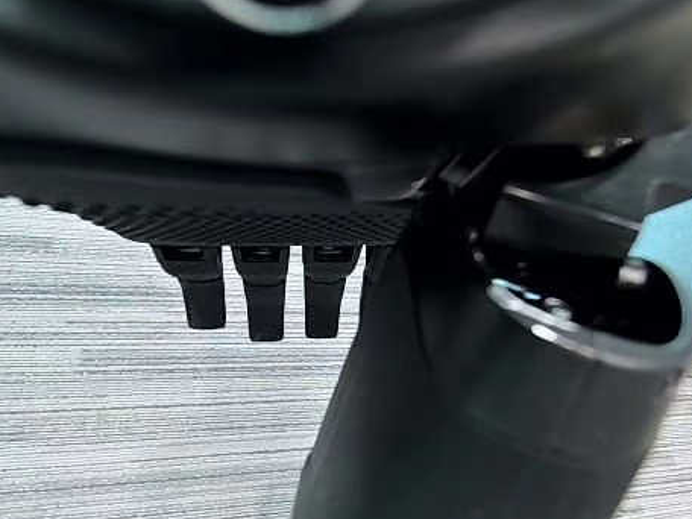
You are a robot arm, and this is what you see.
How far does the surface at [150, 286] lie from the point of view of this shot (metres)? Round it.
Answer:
I'd say 0.60 metres.
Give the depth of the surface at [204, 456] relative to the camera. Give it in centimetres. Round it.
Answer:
Roughly 52 centimetres from the viewpoint.
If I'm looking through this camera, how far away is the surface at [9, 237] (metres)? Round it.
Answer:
0.58 metres or so.
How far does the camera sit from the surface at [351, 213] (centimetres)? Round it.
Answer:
About 7 centimetres from the camera.
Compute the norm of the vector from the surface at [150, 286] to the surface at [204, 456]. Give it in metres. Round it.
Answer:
My estimate is 0.23 metres.
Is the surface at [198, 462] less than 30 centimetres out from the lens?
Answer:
nope
